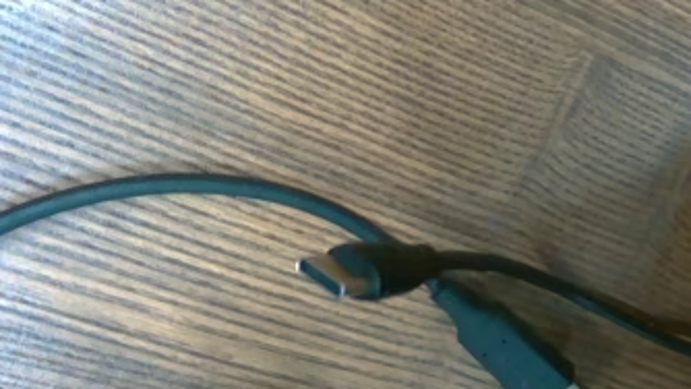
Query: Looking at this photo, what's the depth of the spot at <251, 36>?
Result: Estimated at 13.7 cm.
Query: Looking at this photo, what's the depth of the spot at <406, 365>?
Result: Estimated at 15.7 cm.
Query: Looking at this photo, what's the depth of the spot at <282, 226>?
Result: Estimated at 14.6 cm.
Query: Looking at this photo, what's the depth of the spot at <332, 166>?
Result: Estimated at 14.4 cm.
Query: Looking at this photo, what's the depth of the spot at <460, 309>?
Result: Estimated at 15.3 cm.
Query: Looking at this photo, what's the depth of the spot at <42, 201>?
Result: Estimated at 14.0 cm.
